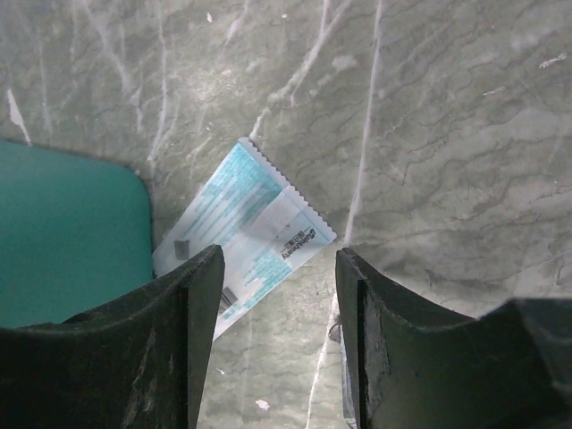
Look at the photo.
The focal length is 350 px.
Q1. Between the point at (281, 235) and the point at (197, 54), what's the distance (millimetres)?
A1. about 88 millimetres

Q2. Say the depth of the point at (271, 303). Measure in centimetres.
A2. about 17.7 centimetres

